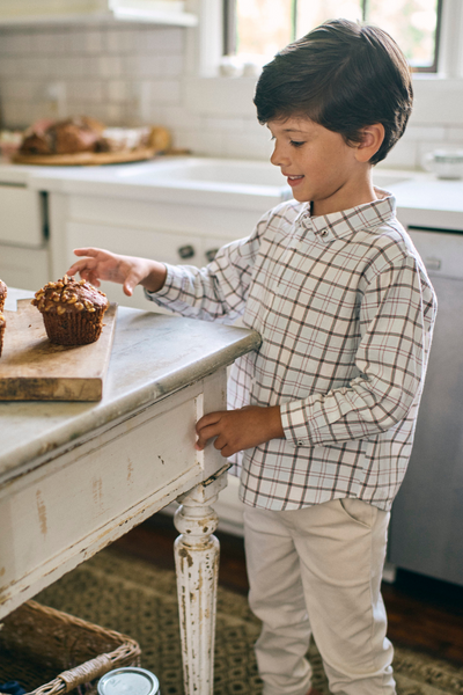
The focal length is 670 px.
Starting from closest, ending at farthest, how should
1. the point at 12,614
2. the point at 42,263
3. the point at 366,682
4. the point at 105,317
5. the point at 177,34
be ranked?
the point at 105,317 → the point at 366,682 → the point at 12,614 → the point at 42,263 → the point at 177,34

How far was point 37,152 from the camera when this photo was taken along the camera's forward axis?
2270mm

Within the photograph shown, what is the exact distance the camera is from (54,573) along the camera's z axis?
0.70 m

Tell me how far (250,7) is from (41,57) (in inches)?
36.3

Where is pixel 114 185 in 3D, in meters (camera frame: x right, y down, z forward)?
(-0.32, -0.44, 1.82)

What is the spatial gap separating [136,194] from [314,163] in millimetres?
950

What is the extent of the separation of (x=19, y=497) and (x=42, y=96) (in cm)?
252

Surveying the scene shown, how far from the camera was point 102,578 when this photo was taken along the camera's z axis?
169 centimetres

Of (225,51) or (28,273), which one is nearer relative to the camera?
(28,273)

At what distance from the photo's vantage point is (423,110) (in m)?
2.00

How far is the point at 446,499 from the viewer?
1506mm

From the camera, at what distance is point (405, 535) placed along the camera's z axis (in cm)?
158

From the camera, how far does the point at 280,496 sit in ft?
3.32

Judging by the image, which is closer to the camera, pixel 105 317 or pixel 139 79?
pixel 105 317

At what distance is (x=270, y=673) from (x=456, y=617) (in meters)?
0.55

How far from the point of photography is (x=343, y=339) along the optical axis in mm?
956

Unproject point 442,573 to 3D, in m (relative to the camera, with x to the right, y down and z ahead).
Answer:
(0.49, 0.52, 1.56)

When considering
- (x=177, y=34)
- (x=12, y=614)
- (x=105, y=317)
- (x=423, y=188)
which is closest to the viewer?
(x=105, y=317)

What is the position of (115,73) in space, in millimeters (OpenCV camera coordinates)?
(-445, -1047, 2576)

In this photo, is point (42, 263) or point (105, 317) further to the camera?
point (42, 263)

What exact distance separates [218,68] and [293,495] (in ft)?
5.84

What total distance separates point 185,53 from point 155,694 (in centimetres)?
208

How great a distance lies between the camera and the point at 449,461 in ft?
4.84
